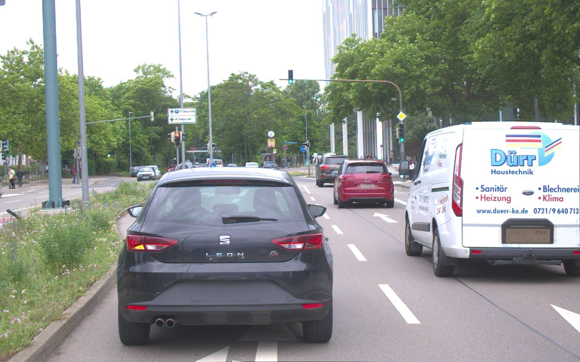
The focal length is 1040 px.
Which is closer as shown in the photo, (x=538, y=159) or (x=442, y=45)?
(x=538, y=159)

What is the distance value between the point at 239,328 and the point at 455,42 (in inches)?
2265

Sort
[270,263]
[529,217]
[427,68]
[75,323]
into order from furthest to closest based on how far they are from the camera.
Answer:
[427,68] → [529,217] → [75,323] → [270,263]

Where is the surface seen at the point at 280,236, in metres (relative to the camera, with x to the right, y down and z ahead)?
(-0.06, 0.43, 7.60)

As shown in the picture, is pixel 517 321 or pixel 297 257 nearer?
pixel 297 257

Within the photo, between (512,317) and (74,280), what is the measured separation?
498 centimetres

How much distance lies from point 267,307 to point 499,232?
5427mm

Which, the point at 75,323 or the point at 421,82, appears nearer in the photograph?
the point at 75,323

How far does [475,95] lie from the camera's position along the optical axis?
7075cm

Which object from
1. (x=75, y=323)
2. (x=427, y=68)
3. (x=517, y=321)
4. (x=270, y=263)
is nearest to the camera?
(x=270, y=263)

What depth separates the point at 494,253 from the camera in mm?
11992

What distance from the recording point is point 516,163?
39.4 ft

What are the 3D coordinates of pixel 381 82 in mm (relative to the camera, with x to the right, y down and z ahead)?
(5572, -5611, 61634)

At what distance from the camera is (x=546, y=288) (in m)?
12.4

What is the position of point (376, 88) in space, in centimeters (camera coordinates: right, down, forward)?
(547, -546, 6403)

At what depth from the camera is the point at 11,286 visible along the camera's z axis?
9954 mm

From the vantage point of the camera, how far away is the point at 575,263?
1184 cm

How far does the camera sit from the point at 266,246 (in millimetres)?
7375

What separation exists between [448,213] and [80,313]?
17.0 feet

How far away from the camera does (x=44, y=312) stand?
920 cm

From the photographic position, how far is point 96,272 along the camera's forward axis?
1228 cm

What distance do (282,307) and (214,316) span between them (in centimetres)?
49

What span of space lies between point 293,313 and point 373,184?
82.3 feet
